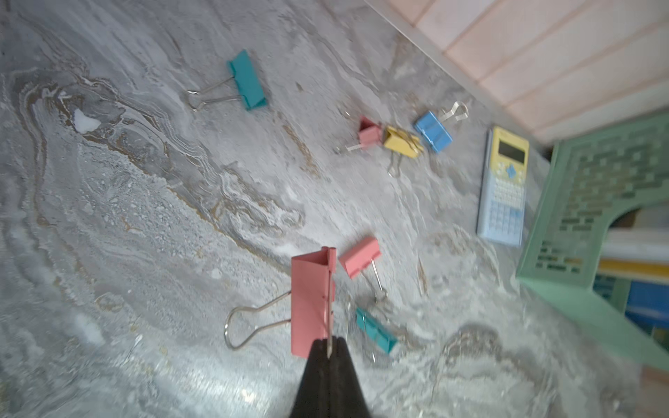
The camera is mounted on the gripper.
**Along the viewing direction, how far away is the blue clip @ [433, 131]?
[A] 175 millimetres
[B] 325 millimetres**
B

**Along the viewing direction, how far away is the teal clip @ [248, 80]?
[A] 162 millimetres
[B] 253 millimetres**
B

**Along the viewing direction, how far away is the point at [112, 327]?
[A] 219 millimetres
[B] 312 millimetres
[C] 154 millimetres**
A

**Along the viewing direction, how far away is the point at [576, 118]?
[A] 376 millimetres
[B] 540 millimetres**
A

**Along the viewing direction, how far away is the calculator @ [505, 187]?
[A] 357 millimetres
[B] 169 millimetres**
A

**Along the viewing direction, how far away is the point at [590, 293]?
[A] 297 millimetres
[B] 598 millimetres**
A

